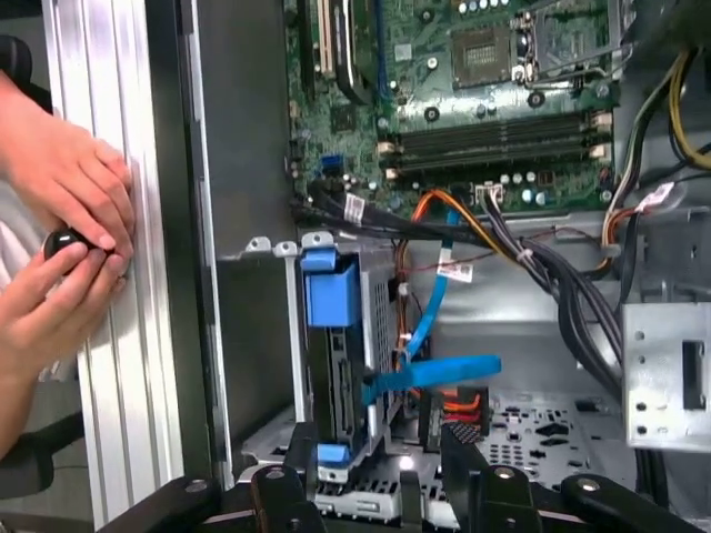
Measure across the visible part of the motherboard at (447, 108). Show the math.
Actual span ≈ 24.2 cm
Opposite edges: (289, 108), (612, 108)
Span in pixels = 612 - 289 = 323 px
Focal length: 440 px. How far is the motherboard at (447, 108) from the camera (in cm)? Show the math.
Distance from the camera = focal length * actual span / span in pixels = 440 * 24.2 / 323 = 33.0 cm
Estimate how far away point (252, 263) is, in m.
0.294
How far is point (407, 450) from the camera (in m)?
0.262
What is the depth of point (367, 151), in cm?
35.6
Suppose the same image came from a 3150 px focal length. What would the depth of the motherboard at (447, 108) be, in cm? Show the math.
Distance from the camera = focal length * actual span / span in pixels = 3150 * 24.2 / 323 = 236.0 cm
